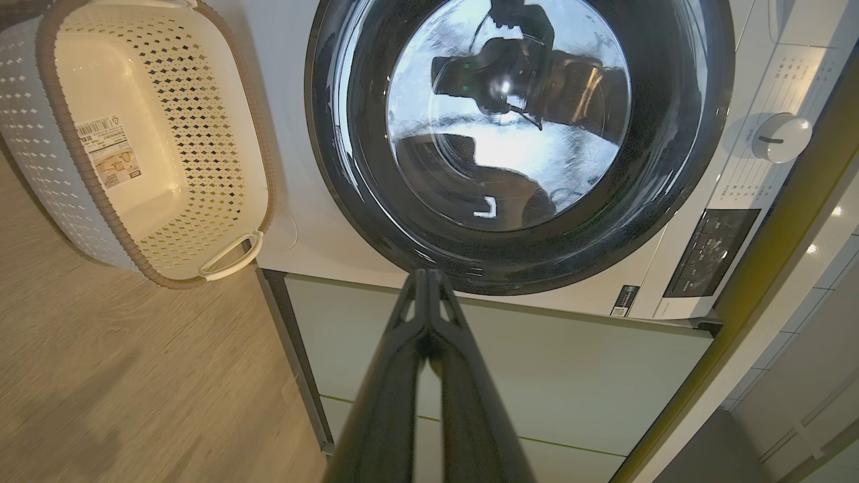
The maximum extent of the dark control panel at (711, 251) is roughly 5.5 inches.
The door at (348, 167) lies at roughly 17.6 inches from the camera.
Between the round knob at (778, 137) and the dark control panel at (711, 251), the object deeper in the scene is the dark control panel.
